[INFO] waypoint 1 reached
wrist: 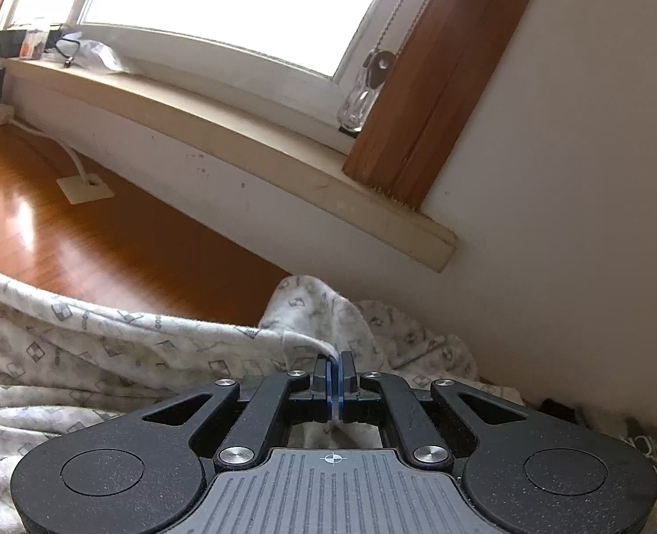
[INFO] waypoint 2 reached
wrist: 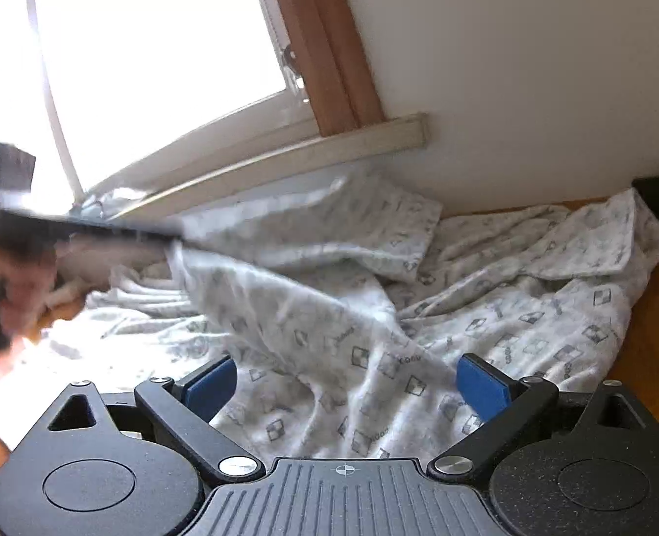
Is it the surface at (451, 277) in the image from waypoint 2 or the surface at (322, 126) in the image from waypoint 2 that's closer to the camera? The surface at (451, 277) in the image from waypoint 2.
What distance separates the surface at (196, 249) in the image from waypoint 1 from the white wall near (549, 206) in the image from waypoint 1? ~34.1cm.
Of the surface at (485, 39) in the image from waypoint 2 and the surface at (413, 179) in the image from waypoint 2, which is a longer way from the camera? The surface at (413, 179) in the image from waypoint 2.
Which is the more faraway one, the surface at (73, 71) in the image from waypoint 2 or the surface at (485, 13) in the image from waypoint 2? The surface at (73, 71) in the image from waypoint 2.
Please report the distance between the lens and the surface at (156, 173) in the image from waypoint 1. ~34.3cm.
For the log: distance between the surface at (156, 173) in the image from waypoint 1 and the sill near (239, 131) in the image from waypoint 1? ~14.1cm.
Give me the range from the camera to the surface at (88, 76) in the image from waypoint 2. ~58.1cm.
